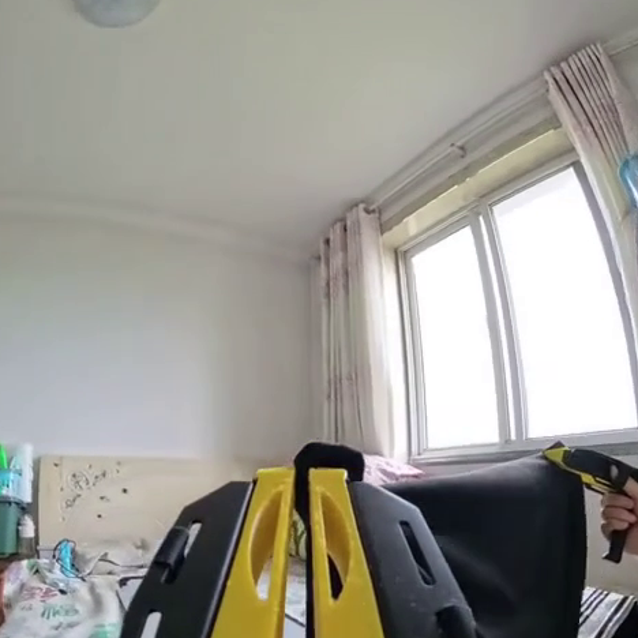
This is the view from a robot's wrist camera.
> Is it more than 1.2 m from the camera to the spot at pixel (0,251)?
yep
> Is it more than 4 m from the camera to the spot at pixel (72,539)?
nope
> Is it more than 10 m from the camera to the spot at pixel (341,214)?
nope
